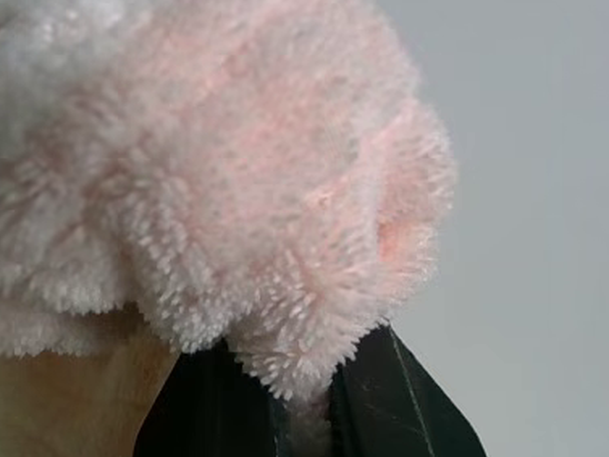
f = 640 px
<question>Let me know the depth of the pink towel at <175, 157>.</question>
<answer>Its depth is about 5.8cm.</answer>
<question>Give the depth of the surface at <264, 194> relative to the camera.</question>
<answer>Roughly 6.2cm.</answer>
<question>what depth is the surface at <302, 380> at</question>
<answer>It's about 6.6cm away.</answer>
